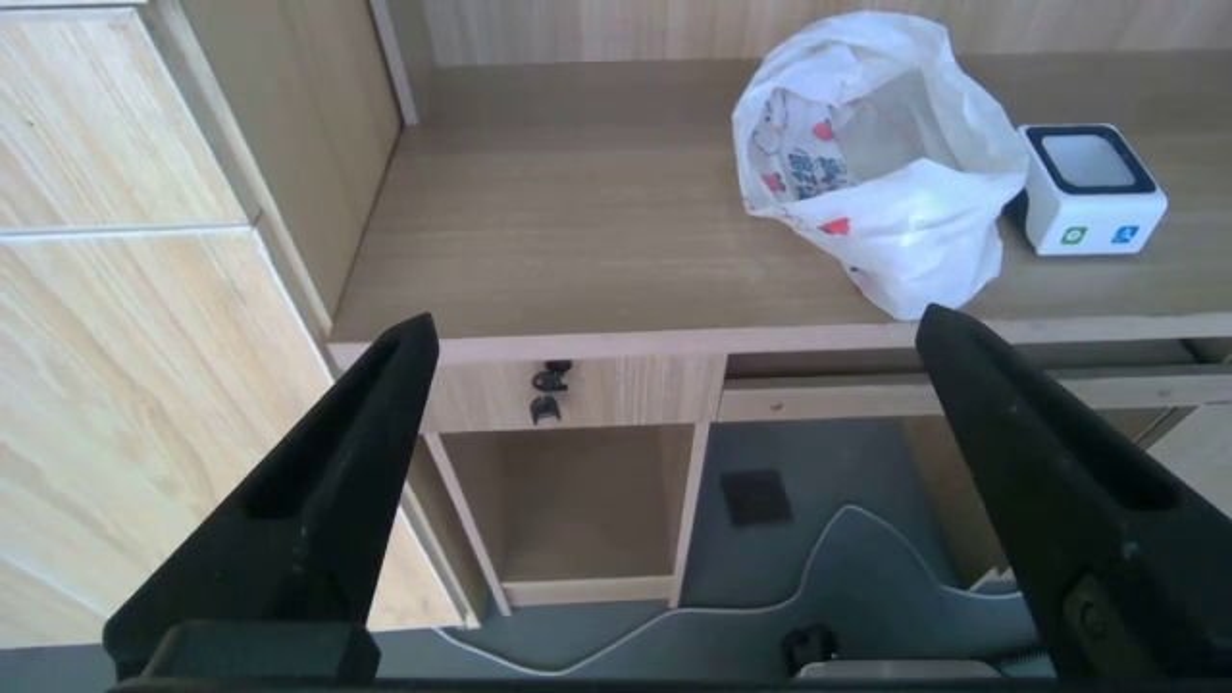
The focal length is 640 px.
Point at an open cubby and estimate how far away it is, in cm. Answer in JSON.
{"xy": [568, 520], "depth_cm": 95.0}
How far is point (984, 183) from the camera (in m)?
0.454
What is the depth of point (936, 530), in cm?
106.4
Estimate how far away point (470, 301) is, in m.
0.493
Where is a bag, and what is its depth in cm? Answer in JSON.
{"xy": [876, 154], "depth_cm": 62.0}
